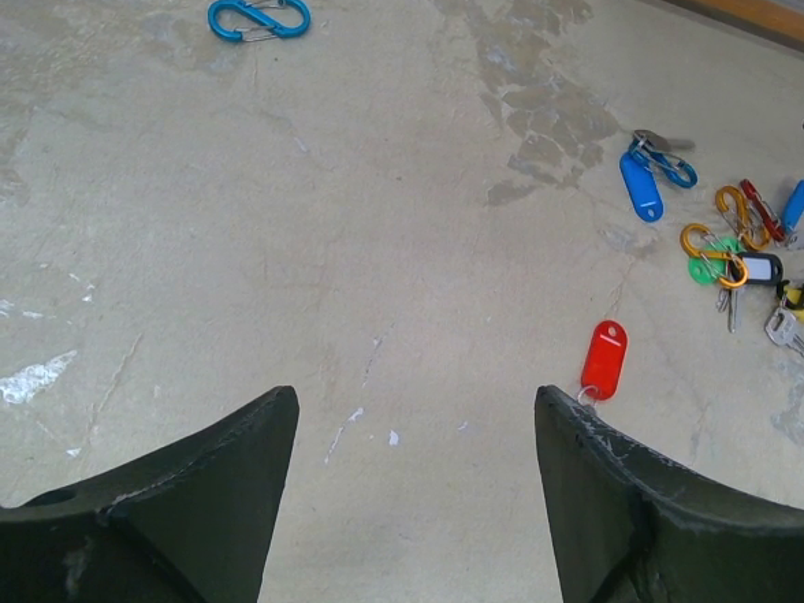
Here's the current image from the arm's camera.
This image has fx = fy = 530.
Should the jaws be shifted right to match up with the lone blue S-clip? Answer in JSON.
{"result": false}

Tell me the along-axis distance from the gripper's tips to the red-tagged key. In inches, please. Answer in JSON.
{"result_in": 4.1}

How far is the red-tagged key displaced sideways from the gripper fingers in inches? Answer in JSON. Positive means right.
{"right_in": 4.0}

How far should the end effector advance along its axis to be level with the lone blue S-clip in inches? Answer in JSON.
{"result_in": 8.5}

